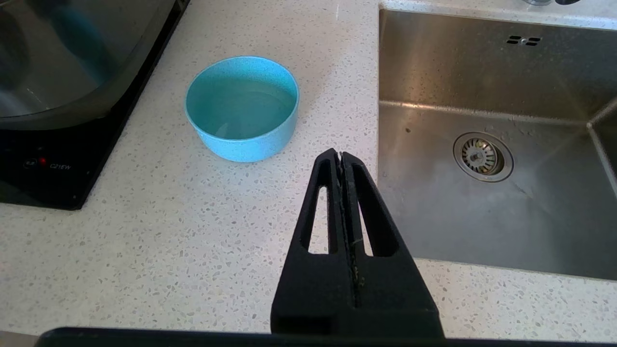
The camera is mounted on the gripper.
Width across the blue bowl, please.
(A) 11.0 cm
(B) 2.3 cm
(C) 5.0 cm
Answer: (A)
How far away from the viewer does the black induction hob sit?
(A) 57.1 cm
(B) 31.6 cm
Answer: (B)
